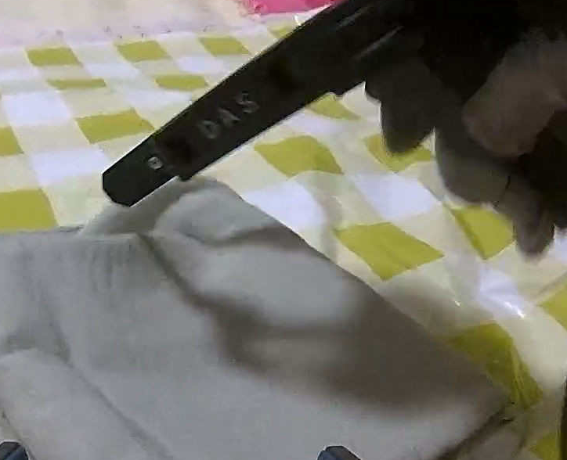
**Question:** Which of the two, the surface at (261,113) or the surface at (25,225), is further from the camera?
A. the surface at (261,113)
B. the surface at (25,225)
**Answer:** B

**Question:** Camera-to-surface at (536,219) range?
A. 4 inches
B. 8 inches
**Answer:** B

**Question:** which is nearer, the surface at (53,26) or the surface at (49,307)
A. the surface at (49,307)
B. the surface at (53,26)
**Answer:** A

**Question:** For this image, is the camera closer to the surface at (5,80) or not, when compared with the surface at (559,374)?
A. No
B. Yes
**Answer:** A

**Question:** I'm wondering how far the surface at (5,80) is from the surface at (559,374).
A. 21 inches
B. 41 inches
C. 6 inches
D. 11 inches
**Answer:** A

